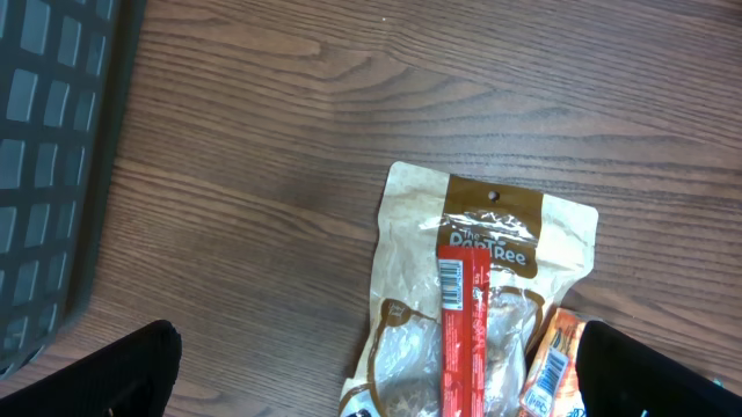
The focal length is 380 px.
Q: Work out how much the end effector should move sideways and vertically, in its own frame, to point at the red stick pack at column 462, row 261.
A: right: 5.9 cm, down: 6.7 cm
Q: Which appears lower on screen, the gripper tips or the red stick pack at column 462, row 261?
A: the gripper tips
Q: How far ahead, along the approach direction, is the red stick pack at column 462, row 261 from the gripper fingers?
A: 13.6 cm
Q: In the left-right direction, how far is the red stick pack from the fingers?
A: right: 5.9 cm
